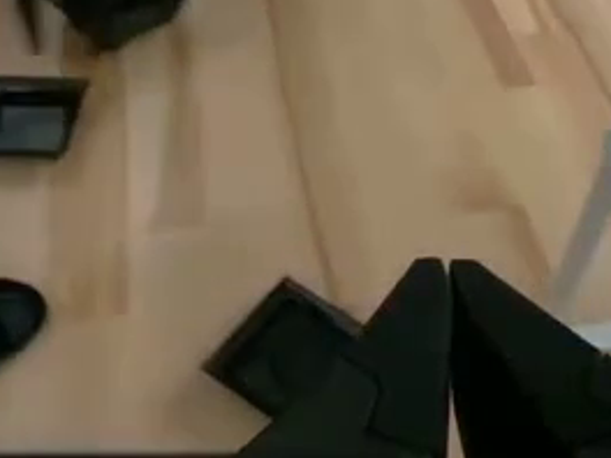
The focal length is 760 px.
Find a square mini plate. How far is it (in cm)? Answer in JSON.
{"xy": [274, 357], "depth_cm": 35.6}
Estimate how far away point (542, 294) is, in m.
0.398
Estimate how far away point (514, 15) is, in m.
0.553
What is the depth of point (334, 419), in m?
0.062
